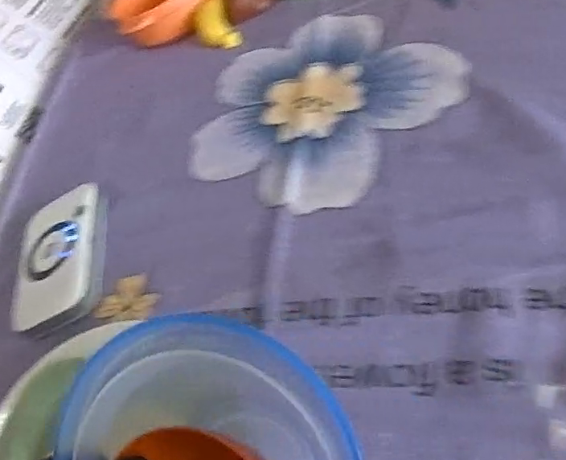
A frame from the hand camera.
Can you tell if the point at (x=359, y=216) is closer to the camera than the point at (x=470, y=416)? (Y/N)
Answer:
N.
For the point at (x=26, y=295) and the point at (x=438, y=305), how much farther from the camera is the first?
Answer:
Approximately 0.097 metres.
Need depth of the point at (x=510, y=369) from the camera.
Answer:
Approximately 0.218 metres.
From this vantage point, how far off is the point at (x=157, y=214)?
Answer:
Approximately 0.355 metres.
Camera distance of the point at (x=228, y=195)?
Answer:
Approximately 0.338 metres.
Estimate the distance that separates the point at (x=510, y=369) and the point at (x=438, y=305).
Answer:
Approximately 0.043 metres.
